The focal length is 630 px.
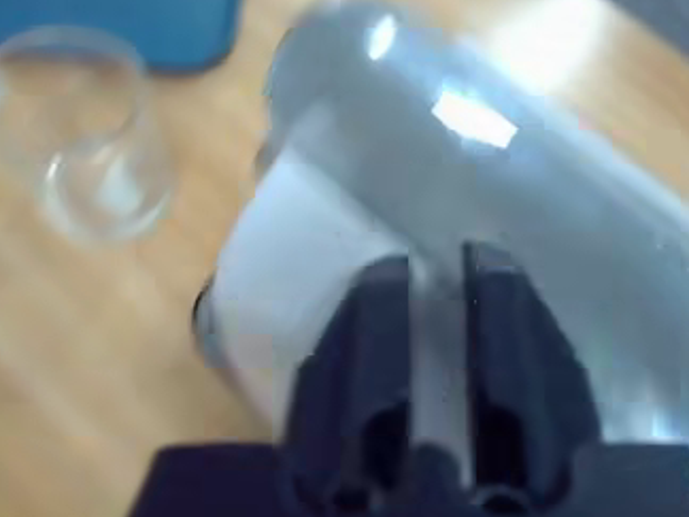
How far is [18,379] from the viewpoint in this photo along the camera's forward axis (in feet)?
1.058

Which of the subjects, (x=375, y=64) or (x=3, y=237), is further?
(x=3, y=237)

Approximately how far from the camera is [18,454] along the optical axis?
0.306 m

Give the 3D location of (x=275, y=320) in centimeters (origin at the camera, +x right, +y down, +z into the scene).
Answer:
(-1.5, 1.3, 13.7)

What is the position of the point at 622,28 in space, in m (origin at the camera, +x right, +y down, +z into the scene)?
(0.211, -0.176, 0.470)

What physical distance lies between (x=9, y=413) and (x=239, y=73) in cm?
23.7

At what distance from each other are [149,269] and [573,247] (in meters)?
0.279

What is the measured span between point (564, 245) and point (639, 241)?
1.6cm

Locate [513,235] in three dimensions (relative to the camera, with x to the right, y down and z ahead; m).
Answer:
(0.033, -0.005, 0.120)

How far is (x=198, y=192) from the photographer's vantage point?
379 mm

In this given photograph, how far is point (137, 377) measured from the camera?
326 mm

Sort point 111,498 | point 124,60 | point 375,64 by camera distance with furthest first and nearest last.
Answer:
point 124,60
point 111,498
point 375,64

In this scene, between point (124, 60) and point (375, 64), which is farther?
point (124, 60)

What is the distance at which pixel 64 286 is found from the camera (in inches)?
13.65

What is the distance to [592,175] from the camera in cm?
12.9

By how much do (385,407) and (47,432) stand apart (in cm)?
28.3

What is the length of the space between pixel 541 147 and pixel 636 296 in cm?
3.8

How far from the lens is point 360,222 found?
0.127 meters

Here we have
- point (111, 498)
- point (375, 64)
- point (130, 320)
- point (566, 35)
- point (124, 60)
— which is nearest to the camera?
point (375, 64)

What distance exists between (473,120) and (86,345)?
0.264 meters

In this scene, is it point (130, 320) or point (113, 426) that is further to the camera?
point (130, 320)

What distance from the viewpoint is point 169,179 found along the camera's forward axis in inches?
14.95

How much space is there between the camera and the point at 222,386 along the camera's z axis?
32.5 centimetres
